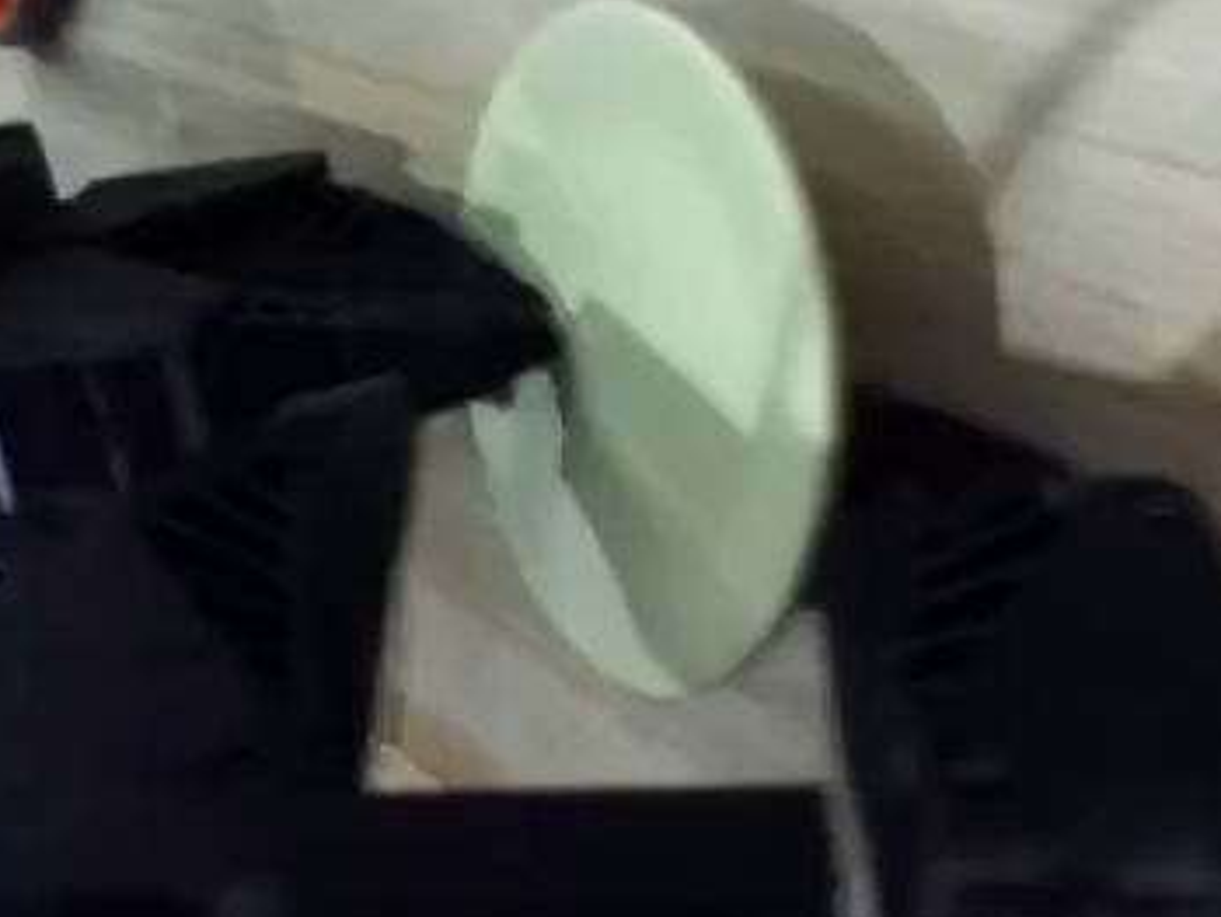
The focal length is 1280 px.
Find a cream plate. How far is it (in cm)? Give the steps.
Pixel: (654, 385)
Opposite edges: (650, 4), (662, 694)
Apparent size = sqrt((662 - 650)**2 + (694 - 4)**2) = 690 px
True size ~ 11.1 cm
Distance from the camera = focal length * true size / apparent size = 1280 * 11.1 / 690 = 20.6 cm
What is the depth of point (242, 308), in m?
0.205
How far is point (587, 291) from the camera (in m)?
0.225
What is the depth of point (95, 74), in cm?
33.9
